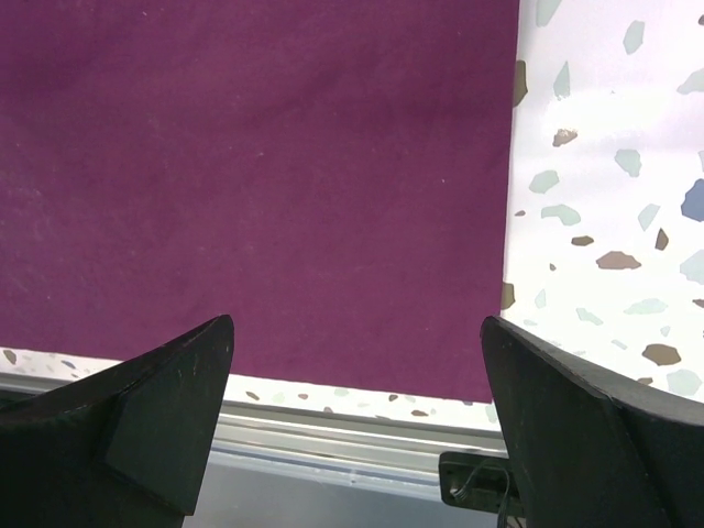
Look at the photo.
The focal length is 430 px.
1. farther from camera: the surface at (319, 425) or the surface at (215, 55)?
The surface at (319, 425)
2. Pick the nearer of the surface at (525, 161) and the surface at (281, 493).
The surface at (525, 161)
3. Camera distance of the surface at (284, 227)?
About 10.4 inches
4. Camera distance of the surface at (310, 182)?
About 9.5 inches
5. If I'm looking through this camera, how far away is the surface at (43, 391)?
About 18.7 inches
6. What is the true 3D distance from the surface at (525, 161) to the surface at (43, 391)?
About 21.3 inches
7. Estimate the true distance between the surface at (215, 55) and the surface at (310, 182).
About 3.1 inches
